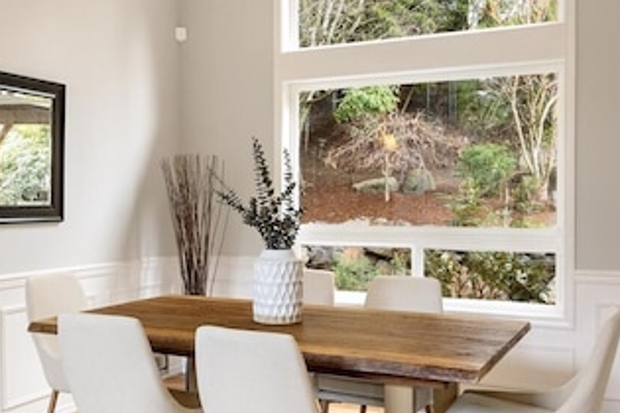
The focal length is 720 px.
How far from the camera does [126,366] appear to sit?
2248mm

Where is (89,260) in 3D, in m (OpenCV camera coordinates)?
(-1.33, 0.33, 4.26)

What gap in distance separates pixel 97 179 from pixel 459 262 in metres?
2.26

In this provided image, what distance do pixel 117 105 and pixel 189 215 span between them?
86 cm

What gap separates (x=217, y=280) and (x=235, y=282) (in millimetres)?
133

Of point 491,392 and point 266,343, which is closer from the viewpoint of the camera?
point 266,343

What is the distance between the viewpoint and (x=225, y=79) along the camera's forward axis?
16.3 feet

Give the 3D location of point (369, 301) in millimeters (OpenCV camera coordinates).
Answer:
(286, 470, 3537)

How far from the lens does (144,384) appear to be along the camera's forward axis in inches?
88.7

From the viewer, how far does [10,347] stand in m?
3.71

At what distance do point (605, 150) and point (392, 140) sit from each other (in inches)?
49.1

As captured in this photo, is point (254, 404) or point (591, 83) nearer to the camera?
point (254, 404)

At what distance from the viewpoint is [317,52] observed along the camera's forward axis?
4671 millimetres

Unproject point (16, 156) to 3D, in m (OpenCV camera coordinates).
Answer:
(-1.54, -0.26, 3.68)

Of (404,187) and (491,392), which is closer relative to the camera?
(491,392)

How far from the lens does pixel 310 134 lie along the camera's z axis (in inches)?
190

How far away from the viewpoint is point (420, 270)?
175 inches

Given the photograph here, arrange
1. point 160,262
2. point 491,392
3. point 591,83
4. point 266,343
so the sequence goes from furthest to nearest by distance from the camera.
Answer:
point 160,262, point 591,83, point 491,392, point 266,343

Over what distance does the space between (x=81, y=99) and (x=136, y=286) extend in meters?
1.27

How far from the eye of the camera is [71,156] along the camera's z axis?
410 cm

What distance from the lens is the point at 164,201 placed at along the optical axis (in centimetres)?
494

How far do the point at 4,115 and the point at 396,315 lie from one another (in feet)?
7.30

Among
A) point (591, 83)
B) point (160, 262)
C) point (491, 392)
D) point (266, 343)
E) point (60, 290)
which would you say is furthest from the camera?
point (160, 262)
